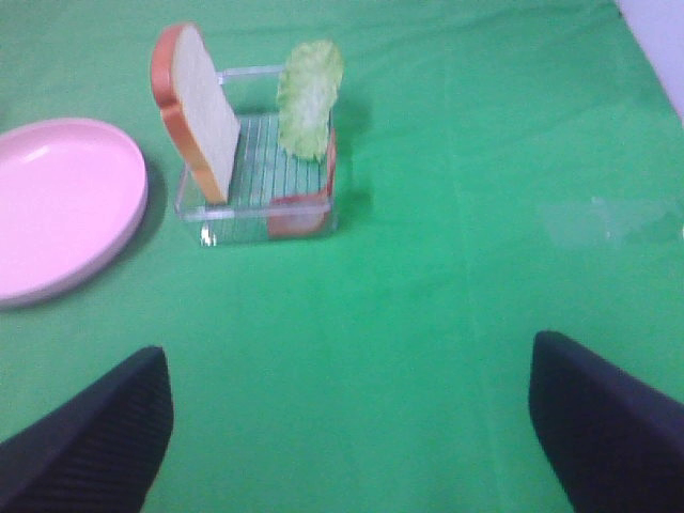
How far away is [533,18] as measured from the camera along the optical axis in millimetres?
658

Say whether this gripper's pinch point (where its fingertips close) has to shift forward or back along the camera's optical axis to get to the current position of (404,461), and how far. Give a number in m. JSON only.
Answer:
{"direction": "forward", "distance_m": 0.227}

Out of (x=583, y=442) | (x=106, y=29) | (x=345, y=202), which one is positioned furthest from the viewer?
(x=106, y=29)

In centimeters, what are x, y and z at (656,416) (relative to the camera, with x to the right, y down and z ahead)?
(4.7, 2.7, 8.2)

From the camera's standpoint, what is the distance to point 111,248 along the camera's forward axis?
450 mm

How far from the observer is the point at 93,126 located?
1.742 feet

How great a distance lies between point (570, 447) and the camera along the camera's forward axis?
0.340 feet

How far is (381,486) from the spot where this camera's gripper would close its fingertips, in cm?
25.4

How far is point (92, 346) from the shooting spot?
1.366 ft

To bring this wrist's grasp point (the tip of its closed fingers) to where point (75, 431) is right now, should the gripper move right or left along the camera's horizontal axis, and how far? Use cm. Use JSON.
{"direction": "left", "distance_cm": 4.1}

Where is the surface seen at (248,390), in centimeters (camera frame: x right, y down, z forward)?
(-6.7, 11.1, 38.5)

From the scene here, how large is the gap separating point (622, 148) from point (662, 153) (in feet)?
0.111

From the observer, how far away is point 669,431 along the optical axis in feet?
0.254

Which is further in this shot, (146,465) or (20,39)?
(20,39)

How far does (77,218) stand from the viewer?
492mm

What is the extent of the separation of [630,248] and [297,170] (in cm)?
29.8

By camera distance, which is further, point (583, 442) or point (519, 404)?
point (519, 404)

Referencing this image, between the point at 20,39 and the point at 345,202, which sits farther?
the point at 20,39

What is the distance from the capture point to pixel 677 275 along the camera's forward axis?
1.368 feet

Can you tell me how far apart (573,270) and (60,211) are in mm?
454

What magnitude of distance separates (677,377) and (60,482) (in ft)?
1.310

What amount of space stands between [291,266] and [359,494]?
184mm

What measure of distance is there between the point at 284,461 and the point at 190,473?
62 mm

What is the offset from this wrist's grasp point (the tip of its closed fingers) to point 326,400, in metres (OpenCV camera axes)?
(-0.011, 0.084, 0.255)

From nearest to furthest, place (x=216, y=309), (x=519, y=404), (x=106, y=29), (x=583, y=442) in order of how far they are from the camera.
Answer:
(x=583, y=442)
(x=519, y=404)
(x=216, y=309)
(x=106, y=29)

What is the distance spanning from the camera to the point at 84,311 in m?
0.437

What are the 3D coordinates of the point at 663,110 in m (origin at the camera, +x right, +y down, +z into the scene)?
(0.318, -0.125, 0.535)
